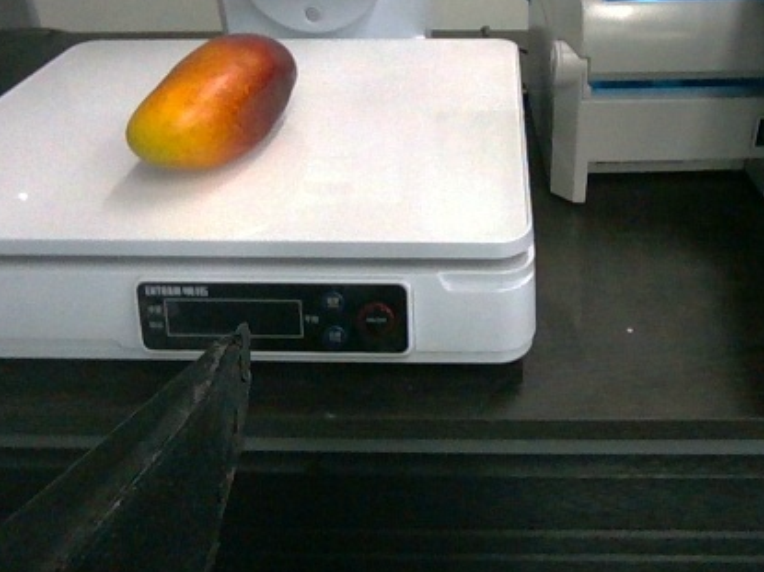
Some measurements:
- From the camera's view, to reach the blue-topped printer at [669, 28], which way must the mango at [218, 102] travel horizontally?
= right
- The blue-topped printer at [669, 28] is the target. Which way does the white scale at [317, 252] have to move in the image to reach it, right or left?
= right
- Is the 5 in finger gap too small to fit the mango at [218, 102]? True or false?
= False
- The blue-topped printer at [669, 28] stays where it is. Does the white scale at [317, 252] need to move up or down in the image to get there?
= up
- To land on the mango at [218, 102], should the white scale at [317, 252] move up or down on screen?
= up
